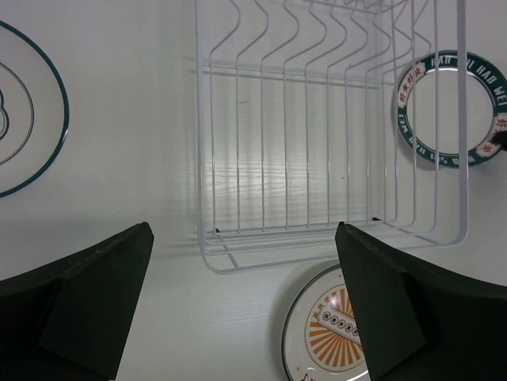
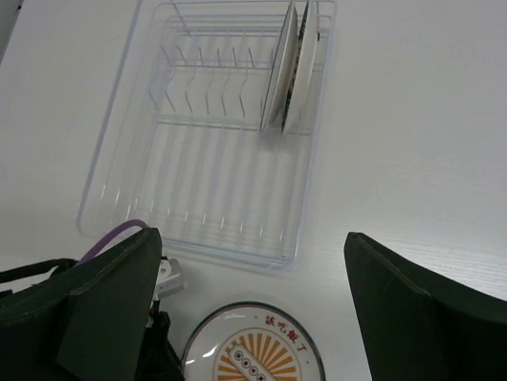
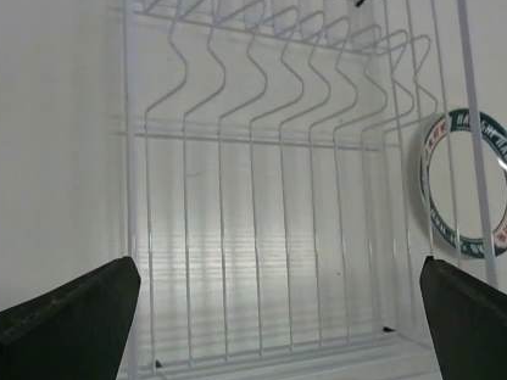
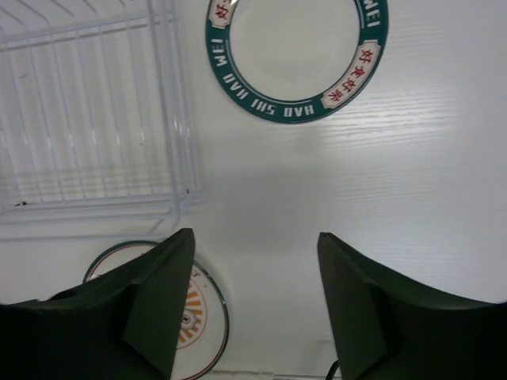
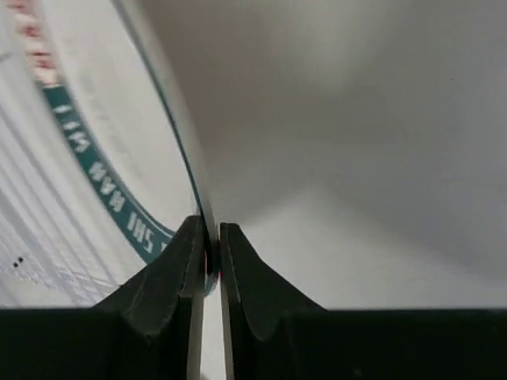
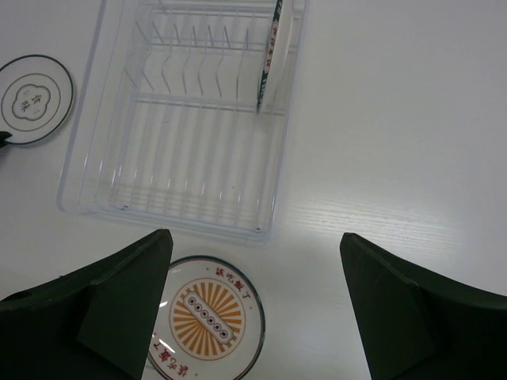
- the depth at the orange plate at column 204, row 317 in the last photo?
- The camera is 19.0 inches from the orange plate at column 204, row 317 in the last photo.
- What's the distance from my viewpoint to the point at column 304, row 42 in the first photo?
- It's roughly 16.4 inches from the lens.
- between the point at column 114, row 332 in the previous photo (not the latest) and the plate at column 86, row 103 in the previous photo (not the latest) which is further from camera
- My answer is the plate at column 86, row 103 in the previous photo (not the latest).
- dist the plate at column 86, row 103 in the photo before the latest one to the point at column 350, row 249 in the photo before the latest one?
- Around 5.9 inches, point to point.
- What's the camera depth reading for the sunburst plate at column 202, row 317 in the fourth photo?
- Somewhere near 15.6 inches.
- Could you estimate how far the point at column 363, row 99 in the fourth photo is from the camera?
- It's about 12.8 inches away.
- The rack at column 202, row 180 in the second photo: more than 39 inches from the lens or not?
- No
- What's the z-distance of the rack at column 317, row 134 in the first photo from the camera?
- Depth: 16.6 inches.
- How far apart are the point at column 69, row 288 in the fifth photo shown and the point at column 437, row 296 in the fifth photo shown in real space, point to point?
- The distance is about 14.6 inches.
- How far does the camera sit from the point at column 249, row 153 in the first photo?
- Around 15.4 inches.
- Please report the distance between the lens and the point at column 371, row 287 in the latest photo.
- It's roughly 4.3 inches from the lens.
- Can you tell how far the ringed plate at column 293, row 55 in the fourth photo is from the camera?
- 12.9 inches.
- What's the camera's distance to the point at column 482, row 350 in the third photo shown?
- Maybe 3.8 inches.
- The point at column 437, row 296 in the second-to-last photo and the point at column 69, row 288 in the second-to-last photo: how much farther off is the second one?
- Looks like 10.5 inches.
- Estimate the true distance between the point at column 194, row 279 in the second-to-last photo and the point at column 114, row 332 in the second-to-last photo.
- It comes to 2.8 inches.
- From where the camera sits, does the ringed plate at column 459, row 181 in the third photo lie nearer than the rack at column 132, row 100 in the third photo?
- No
